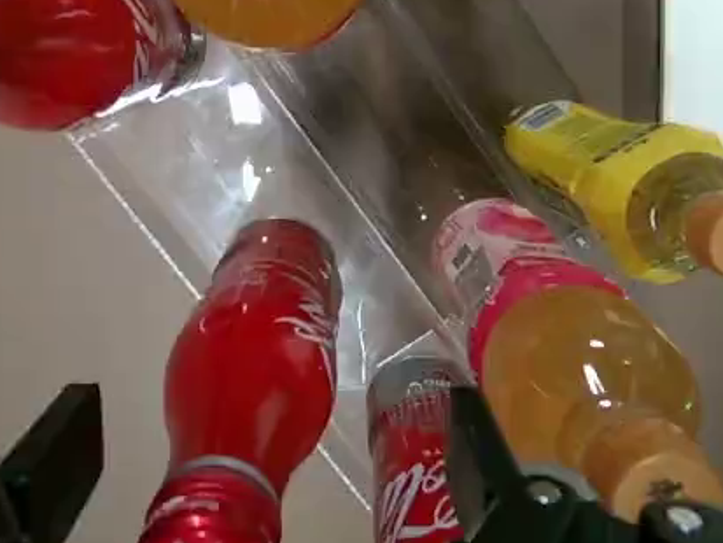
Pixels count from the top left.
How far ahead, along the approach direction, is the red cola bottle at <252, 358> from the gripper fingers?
Approximately 2.7 centimeters.

